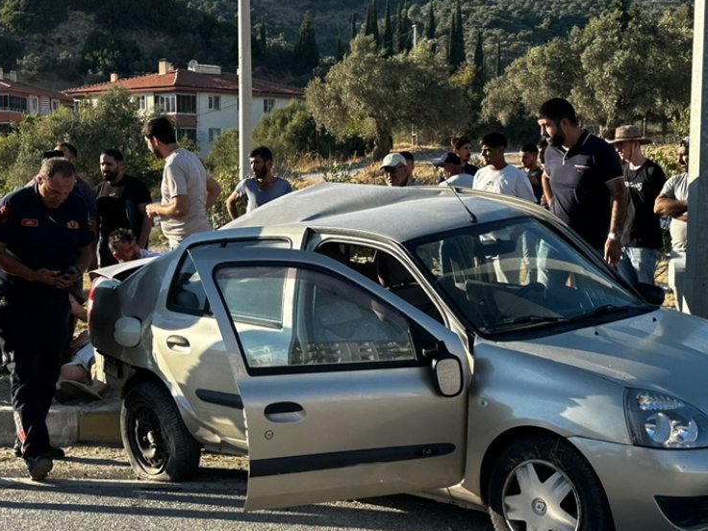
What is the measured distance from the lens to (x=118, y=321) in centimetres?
644

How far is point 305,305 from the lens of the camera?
539 cm

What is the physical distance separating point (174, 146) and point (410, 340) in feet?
16.4

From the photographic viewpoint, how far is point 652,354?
199 inches

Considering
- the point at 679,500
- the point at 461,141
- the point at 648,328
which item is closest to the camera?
the point at 679,500

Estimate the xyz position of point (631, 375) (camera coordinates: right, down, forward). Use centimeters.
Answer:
(117, 47, 479)

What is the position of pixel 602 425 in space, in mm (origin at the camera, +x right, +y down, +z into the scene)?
(1019, 656, 4643)

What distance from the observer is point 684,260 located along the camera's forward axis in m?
8.52

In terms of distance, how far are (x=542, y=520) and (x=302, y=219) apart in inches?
81.0

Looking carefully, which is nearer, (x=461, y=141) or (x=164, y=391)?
(x=164, y=391)

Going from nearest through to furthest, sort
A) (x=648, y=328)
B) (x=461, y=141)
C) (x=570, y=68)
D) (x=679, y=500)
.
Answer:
(x=679, y=500)
(x=648, y=328)
(x=461, y=141)
(x=570, y=68)

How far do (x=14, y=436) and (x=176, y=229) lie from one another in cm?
250

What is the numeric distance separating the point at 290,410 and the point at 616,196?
11.4ft

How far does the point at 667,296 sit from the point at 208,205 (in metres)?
5.82

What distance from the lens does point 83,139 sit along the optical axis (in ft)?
189

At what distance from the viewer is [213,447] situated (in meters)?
6.09

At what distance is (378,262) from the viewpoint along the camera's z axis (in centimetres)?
560

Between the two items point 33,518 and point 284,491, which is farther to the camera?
point 33,518

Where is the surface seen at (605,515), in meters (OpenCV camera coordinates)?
(1.04, 1.03, 4.68)

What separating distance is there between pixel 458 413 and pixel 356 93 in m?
56.0

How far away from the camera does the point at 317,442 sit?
197 inches

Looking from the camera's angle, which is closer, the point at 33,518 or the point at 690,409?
the point at 690,409

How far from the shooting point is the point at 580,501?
4.70m
